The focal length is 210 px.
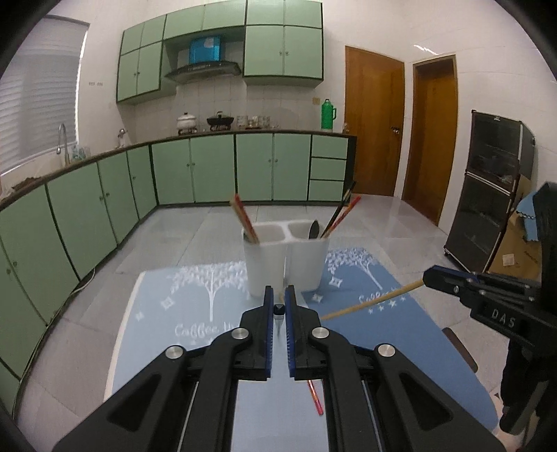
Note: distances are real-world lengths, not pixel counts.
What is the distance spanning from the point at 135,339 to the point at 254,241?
274 mm

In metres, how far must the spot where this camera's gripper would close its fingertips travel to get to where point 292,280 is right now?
0.27

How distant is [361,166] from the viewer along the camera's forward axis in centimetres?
255.8

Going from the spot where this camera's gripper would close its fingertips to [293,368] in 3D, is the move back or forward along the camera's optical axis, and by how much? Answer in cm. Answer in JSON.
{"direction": "back", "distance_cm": 6.3}

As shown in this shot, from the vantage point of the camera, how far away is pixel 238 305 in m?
0.37

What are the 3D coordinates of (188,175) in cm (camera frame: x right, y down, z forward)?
(-92.2, -63.0, 200.8)

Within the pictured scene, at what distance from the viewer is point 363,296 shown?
392 millimetres

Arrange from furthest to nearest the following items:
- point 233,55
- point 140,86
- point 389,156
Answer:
1. point 389,156
2. point 233,55
3. point 140,86

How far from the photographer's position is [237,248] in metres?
1.49

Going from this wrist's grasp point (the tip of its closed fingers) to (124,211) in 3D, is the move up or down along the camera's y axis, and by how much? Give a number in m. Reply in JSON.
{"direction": "up", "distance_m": 0.243}

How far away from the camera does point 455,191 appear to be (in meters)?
1.58

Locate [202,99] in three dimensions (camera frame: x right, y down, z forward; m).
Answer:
(-0.909, -1.639, 2.065)

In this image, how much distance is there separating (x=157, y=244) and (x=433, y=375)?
176.1 cm

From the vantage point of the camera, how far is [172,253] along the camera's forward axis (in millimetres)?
1406

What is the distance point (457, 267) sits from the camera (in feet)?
4.12

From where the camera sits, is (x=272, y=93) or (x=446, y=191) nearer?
(x=446, y=191)

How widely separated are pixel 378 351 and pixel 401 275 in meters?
1.42

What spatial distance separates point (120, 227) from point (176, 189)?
81.9 cm

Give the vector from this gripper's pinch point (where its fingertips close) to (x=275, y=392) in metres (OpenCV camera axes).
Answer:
(-0.003, 0.174, 0.099)

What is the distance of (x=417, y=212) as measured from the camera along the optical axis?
2.26m

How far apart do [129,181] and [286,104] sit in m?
1.89

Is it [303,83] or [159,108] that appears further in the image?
[159,108]

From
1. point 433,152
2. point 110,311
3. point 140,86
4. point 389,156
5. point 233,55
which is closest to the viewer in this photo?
point 110,311

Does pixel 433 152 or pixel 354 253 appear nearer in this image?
pixel 354 253

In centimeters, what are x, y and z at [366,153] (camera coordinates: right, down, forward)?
(115.8, -108.3, 247.2)

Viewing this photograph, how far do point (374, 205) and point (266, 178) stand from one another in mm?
1320

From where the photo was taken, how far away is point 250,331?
80 mm
